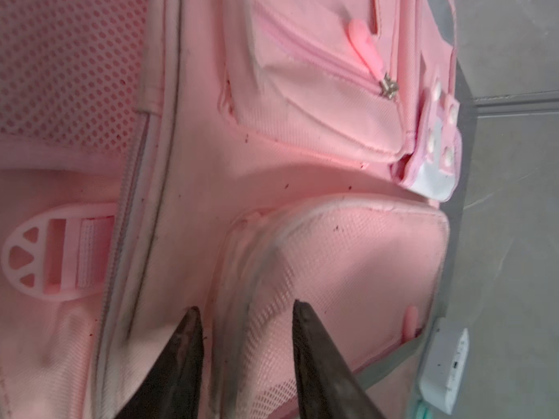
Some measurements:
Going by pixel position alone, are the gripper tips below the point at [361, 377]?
no

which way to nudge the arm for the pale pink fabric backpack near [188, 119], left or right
left

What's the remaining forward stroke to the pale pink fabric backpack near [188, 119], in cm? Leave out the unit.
2.1

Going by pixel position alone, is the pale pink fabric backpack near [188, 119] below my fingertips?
no

